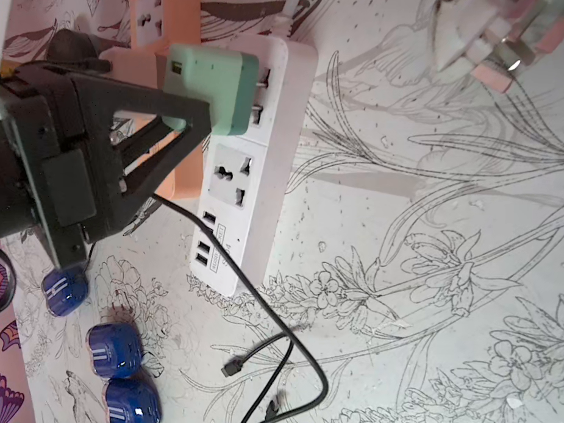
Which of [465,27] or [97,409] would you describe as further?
[97,409]

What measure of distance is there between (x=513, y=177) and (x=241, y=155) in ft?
0.46

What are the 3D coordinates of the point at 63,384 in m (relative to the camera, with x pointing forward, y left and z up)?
(0.539, 0.323, -0.240)

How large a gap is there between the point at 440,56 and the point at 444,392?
0.526 feet

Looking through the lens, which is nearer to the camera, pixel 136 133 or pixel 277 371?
pixel 136 133

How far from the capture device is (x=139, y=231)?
0.39 m

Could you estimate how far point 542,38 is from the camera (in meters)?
0.19

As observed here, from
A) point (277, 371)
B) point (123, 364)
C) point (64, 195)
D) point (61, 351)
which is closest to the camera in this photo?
point (64, 195)

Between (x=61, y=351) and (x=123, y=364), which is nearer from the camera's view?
(x=123, y=364)

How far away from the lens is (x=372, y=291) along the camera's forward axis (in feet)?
0.85

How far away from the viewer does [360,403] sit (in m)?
0.27

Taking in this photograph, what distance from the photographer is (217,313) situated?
13.28 inches

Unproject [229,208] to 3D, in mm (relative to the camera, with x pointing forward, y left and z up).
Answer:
(278, 37, 1)

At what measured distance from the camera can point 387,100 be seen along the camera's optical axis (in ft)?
0.81

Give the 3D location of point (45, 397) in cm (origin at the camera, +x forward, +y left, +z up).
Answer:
(58.5, 38.4, -28.4)

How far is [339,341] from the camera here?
27.5cm

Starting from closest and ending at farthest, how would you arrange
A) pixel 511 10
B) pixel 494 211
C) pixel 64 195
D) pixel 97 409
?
pixel 64 195, pixel 511 10, pixel 494 211, pixel 97 409

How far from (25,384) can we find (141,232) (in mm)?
564

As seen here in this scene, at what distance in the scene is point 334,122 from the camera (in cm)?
26.6

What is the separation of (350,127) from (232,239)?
0.317 feet

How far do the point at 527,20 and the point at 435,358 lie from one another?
0.15 m

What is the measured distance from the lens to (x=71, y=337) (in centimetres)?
50.6

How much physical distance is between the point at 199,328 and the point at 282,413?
9.7cm
